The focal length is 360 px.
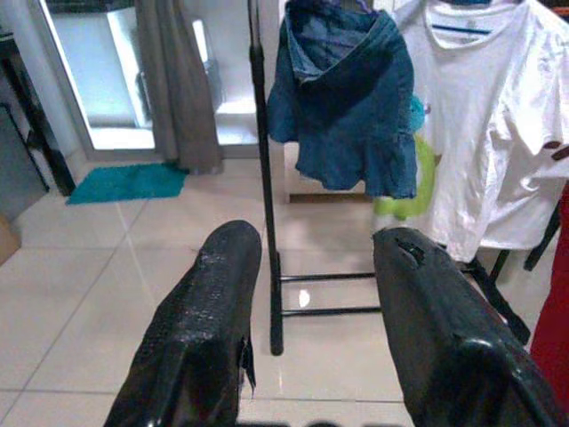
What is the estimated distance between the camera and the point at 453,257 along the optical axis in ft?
2.976

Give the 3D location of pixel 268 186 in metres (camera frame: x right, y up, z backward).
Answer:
(-0.047, 0.061, -0.861)

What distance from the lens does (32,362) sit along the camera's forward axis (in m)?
0.924

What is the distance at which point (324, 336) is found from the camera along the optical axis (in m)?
0.976

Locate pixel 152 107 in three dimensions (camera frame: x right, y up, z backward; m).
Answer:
(-0.552, 0.429, -1.482)

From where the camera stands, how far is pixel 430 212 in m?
0.881

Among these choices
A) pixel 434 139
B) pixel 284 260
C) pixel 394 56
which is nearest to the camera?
pixel 394 56

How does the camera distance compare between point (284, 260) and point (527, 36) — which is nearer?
point (527, 36)

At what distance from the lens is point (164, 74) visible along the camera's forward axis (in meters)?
1.400

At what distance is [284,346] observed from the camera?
3.136 feet

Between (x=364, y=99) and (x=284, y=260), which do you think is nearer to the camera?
(x=364, y=99)

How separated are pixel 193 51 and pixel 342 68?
898 millimetres

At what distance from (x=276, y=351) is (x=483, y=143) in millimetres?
682

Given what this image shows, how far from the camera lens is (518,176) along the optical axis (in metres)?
0.785

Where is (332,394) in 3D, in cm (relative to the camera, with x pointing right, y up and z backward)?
(10.3, -42.6, -85.0)

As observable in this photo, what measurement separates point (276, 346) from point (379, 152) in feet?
1.822

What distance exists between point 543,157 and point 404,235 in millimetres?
828

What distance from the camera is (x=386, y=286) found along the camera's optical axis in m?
0.088

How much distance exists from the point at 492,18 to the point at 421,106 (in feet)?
0.658

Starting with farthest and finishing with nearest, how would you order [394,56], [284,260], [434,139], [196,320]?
1. [284,260]
2. [434,139]
3. [394,56]
4. [196,320]

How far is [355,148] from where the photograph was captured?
75.6 centimetres

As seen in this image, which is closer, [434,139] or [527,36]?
[527,36]

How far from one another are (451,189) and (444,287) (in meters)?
0.839
